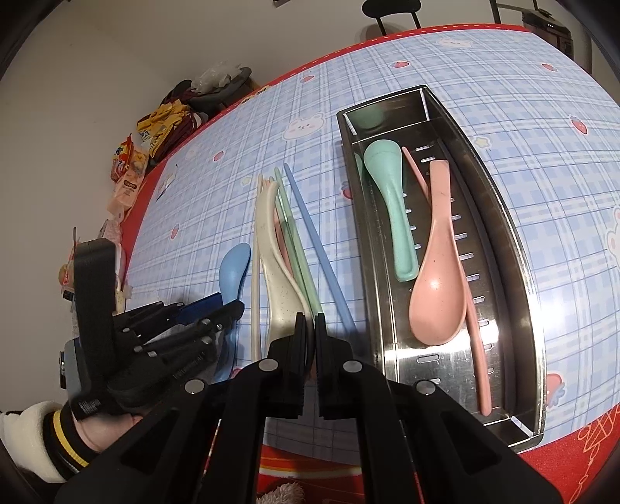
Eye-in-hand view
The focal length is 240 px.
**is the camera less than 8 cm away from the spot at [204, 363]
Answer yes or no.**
No

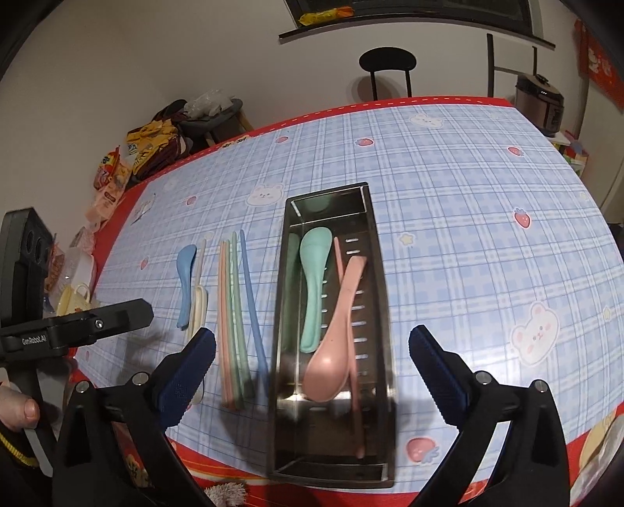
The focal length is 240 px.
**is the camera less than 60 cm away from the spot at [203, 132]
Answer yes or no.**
No

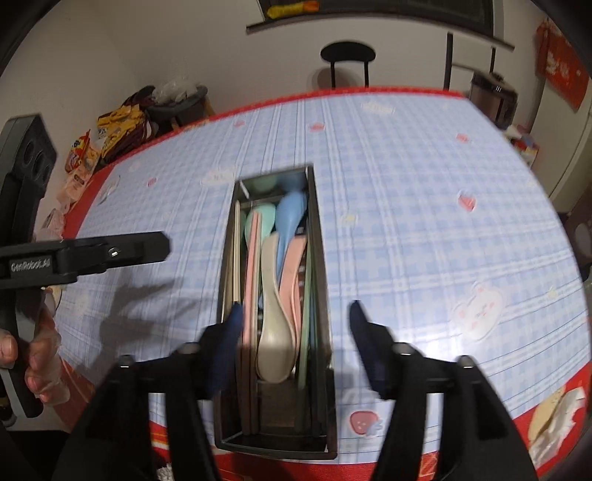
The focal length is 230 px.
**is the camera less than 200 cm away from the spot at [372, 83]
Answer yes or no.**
Yes

